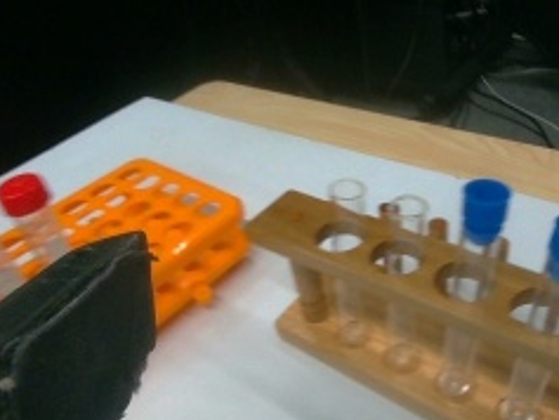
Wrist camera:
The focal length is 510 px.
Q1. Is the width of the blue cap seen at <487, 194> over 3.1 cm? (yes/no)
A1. no

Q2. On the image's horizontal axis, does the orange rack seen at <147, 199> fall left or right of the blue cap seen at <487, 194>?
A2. left

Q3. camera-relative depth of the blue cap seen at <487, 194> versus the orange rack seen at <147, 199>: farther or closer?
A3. closer

